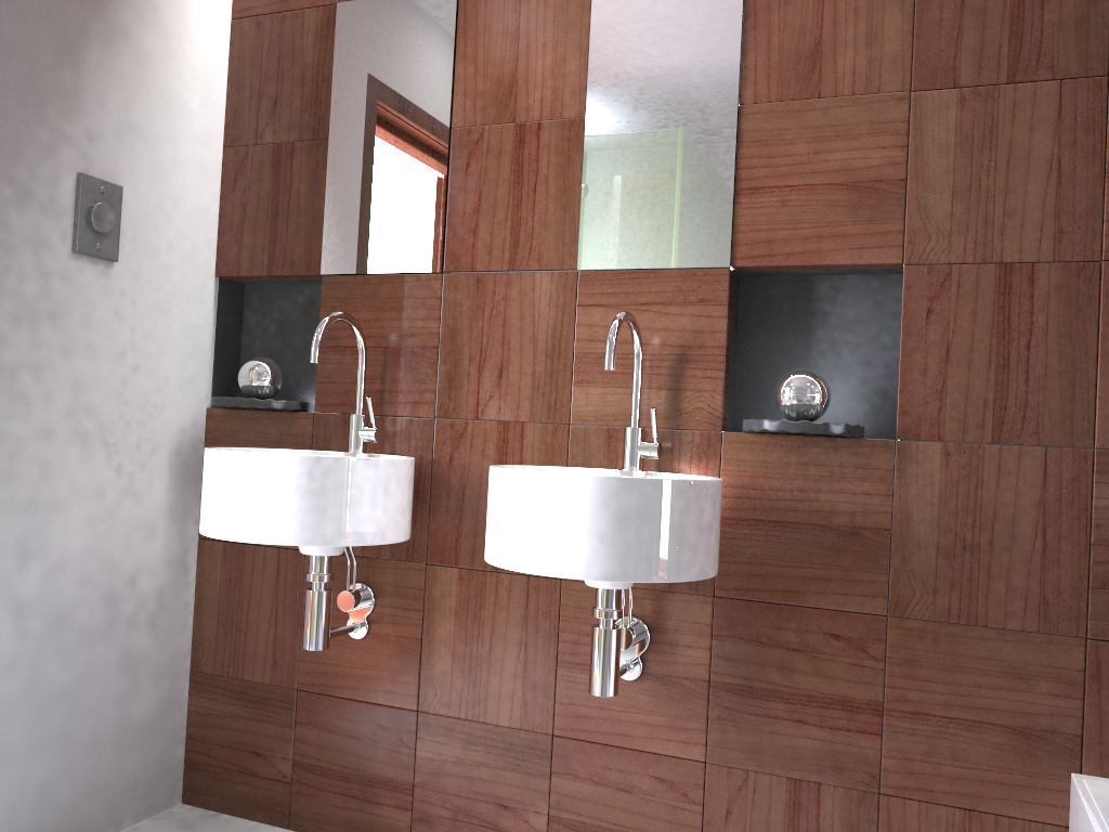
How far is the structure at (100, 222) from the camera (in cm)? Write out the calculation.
Endpoints: (100, 178), (94, 256)
True size ≈ 16.3 cm
Size in the image = √((100 − 94)² + (256 − 178)²) = 78 px
Focal length ≈ 960 px
Distance from the camera = focal length × true size ÷ size in the image = 960 × 16.3 ÷ 78 = 200.6 cm
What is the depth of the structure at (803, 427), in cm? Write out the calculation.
Endpoints: (742, 424), (864, 430)
True size ≈ 22.9 cm
Size in the image = √((864 − 742)² + (430 − 424)²) = 122 px
Distance from the camera = focal length × true size ÷ size in the image = 960 × 22.9 ÷ 122 = 180.2 cm
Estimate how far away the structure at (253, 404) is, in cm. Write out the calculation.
Endpoints: (211, 401), (307, 406)
True size ≈ 22.9 cm
Size in the image = √((307 − 211)² + (406 − 401)²) = 96 px
Distance from the camera = focal length × true size ÷ size in the image = 960 × 22.9 ÷ 96 = 229.0 cm
